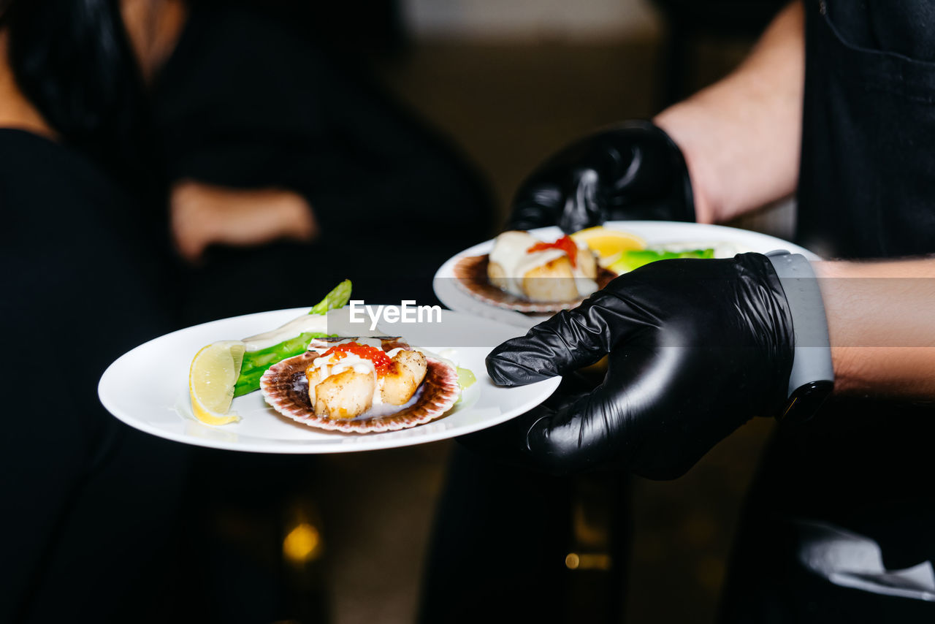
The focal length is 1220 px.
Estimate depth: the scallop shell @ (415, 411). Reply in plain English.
It's about 22.0 in away.

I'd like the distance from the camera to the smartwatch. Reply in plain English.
Looks like 22.2 in.

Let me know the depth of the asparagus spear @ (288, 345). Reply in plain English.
Depth: 24.0 in.

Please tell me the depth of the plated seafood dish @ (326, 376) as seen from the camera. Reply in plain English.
Its depth is about 22.4 in.

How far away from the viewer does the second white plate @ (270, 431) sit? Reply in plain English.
I'd estimate 21.4 in.

